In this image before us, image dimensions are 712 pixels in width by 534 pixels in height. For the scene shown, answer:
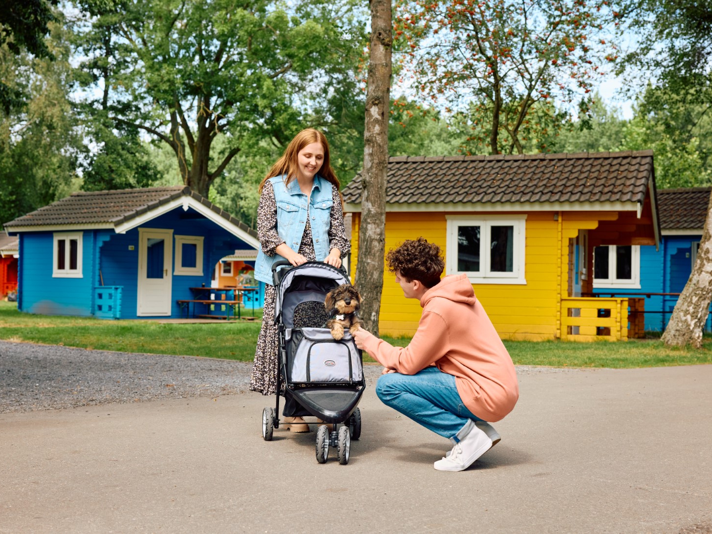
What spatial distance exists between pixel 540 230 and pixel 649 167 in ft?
8.05

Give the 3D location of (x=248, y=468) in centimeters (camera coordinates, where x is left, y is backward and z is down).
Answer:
(64, -504, 120)

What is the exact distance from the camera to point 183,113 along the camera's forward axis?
130 ft

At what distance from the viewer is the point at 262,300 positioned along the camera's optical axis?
38529 mm

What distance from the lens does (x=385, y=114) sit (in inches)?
500

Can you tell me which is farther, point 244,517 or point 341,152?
point 341,152

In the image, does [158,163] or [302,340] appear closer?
[302,340]

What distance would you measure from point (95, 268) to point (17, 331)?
21.9 feet

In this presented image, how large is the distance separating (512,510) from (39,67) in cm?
3443

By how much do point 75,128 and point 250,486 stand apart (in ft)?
115

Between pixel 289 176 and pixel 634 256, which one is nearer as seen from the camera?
pixel 289 176

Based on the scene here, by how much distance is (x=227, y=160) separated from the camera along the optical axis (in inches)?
1583

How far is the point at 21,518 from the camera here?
12.8 ft

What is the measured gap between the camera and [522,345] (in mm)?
15873

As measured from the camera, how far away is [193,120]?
40.2 m

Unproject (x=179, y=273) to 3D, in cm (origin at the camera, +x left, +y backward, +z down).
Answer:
(534, -2560, 19)

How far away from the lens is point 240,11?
113ft

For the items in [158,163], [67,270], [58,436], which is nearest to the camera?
[58,436]

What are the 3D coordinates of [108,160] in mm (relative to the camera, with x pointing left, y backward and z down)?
(10986, -37543, -4755)

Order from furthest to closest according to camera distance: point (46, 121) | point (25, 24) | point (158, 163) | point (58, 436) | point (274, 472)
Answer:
point (158, 163)
point (46, 121)
point (25, 24)
point (58, 436)
point (274, 472)

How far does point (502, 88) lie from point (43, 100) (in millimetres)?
18439

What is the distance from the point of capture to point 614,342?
16.6m

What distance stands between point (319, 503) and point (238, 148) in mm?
35225
